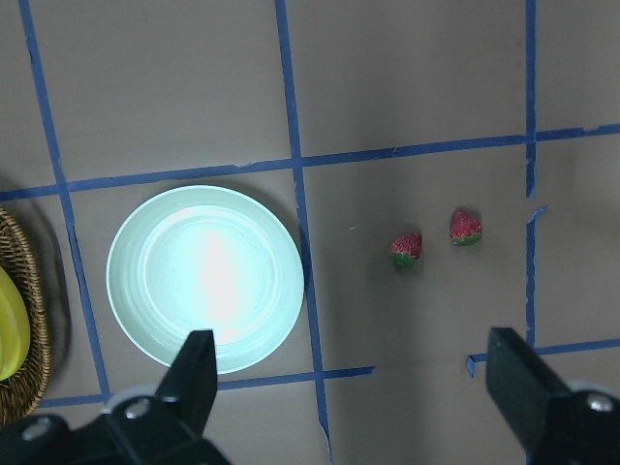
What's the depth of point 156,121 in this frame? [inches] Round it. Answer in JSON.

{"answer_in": 17}

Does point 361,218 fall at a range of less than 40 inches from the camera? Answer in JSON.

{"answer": true}

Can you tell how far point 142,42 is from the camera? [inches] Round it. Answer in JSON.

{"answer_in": 17}

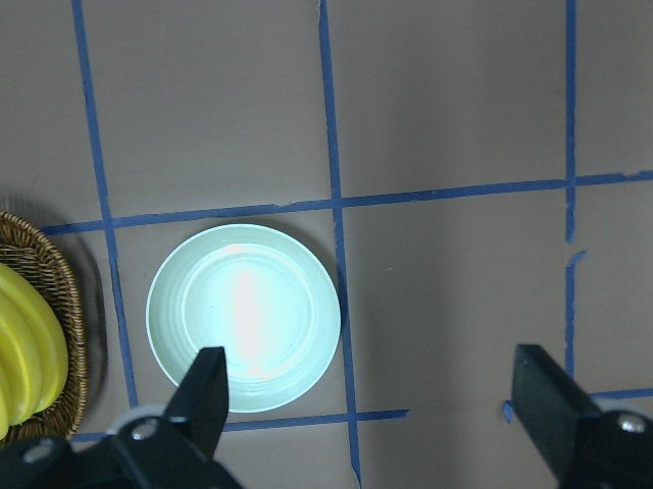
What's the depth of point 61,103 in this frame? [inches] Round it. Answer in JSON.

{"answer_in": 19}

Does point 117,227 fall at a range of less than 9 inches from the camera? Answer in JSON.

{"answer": false}

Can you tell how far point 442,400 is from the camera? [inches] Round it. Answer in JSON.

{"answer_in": 20}

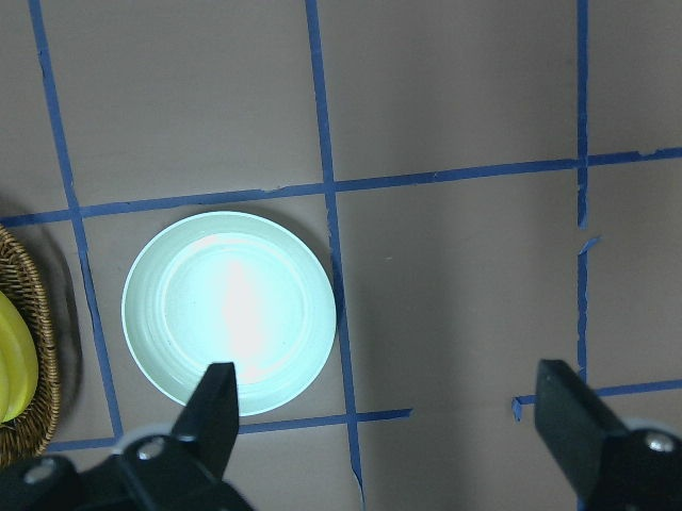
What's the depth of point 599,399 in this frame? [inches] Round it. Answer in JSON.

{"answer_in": 5}

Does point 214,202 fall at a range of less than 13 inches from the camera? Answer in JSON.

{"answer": false}

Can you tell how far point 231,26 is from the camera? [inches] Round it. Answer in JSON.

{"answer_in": 17}

